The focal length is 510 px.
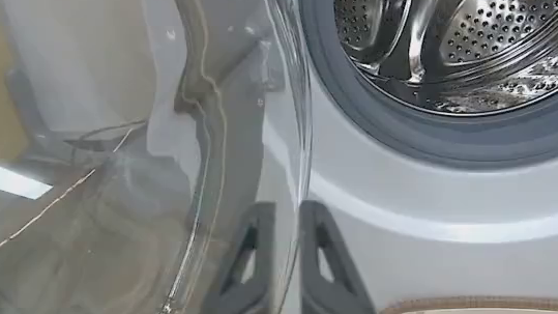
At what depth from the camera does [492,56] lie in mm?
810

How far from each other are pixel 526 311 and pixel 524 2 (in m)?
0.470

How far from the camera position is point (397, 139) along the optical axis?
0.496m

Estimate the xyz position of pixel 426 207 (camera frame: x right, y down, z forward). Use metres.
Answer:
(0.155, 0.054, 0.531)

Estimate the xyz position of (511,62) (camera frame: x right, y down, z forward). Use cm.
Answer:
(36.5, -14.8, 78.8)

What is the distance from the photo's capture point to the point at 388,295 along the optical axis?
0.582 metres

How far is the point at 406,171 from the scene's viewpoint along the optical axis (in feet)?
1.681

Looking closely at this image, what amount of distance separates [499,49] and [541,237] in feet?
1.301

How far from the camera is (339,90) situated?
47.2cm

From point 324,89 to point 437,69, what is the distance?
439mm

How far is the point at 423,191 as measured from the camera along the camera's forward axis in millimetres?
521

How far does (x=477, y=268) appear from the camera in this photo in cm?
54.4

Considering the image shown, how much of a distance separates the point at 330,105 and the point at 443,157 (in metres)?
0.125

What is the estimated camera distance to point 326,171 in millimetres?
524

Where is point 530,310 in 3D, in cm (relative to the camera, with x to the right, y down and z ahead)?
(28.1, 17.2, 54.6)

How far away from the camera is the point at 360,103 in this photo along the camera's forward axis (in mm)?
479
